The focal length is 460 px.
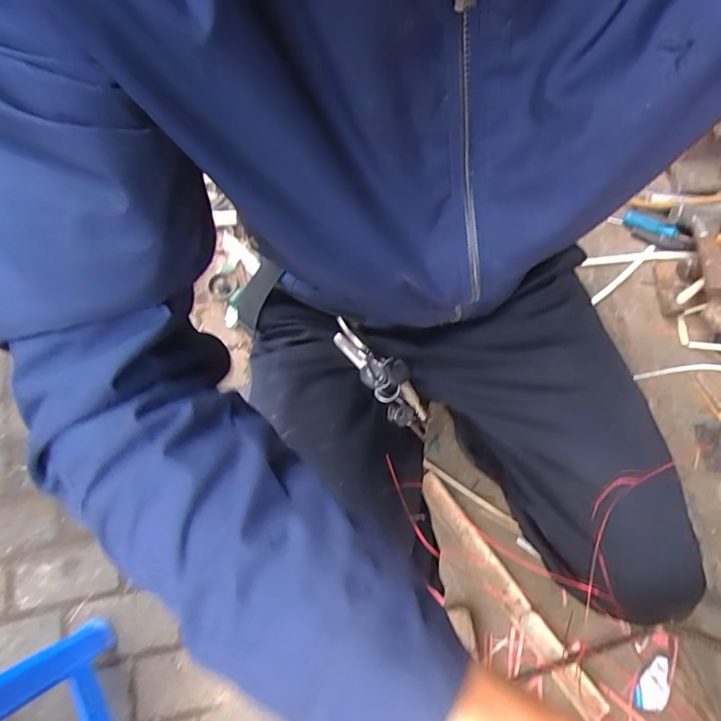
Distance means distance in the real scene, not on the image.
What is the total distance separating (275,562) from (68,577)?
3.833 ft

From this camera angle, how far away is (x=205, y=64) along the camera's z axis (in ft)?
0.53

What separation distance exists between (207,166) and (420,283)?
0.14 metres

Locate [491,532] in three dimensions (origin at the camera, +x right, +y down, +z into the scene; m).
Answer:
(0.241, 0.316, 0.840)

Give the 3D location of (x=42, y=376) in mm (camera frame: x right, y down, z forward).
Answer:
(-132, 6, 190)

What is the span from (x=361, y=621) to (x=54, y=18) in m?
0.23

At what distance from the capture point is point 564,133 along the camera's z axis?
8.24 inches

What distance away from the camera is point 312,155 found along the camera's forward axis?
201mm

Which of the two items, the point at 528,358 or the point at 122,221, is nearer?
the point at 122,221

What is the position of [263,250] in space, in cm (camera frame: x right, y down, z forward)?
(-7.6, -8.6, 35.9)

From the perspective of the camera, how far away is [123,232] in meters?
0.18

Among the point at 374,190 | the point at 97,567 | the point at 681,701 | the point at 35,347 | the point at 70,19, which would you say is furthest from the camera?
the point at 97,567

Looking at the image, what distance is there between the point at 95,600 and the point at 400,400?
950mm

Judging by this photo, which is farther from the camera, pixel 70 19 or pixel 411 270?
pixel 411 270

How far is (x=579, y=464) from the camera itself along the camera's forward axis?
0.45m

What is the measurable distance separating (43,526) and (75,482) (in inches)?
46.20

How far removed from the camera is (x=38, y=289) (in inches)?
7.28

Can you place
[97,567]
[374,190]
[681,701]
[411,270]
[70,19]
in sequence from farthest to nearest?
[97,567], [681,701], [411,270], [374,190], [70,19]

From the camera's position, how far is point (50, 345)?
191 millimetres

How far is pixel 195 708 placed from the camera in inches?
36.99

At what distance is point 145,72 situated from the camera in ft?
0.55

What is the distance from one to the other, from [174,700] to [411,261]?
3.613 feet
